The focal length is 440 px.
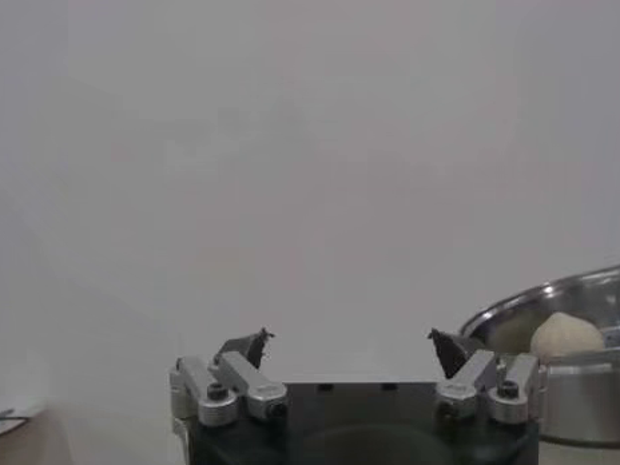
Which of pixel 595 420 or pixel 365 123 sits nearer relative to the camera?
pixel 595 420

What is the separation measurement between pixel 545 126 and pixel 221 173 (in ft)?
1.738

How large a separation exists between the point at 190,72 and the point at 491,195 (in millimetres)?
524

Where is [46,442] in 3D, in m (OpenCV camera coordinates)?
(-0.432, 0.344, 0.726)

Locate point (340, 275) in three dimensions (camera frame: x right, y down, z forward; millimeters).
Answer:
(49, 70, 711)

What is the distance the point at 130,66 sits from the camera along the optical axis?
0.712 metres

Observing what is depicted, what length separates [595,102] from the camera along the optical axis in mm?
686

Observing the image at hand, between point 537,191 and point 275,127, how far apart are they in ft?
1.433

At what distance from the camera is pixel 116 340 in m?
0.718

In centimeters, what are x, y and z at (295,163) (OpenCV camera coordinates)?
(-2.2, -11.0, 70.8)

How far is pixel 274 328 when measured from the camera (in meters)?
0.711

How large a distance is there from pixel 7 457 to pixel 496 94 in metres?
0.994

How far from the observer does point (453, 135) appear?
2.313ft

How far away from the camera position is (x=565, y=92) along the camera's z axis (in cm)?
69.3

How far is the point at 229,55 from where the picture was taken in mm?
707

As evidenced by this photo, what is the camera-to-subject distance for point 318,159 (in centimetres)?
70.7

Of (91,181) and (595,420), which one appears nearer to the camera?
(595,420)

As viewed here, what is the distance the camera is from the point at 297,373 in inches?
28.06

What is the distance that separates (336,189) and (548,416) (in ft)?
1.482

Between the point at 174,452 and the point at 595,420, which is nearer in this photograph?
the point at 595,420

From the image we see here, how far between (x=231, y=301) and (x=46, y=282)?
30.3cm
